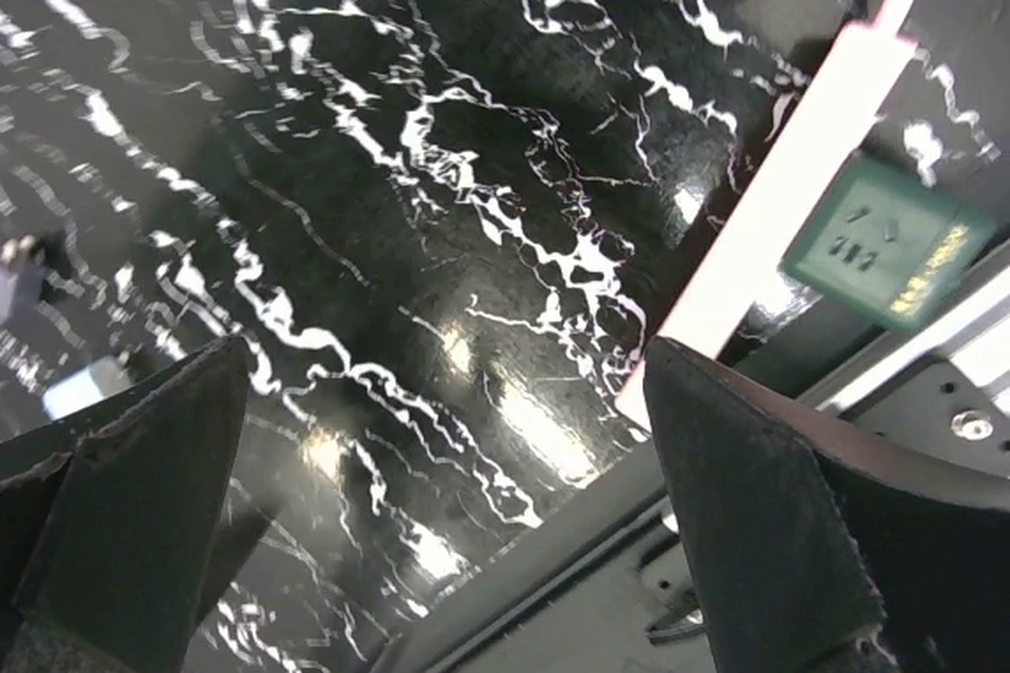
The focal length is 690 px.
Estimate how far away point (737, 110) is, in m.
0.332
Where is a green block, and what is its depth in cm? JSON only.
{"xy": [887, 244], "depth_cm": 27.4}
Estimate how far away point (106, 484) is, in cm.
8.9
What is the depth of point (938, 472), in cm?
7.8
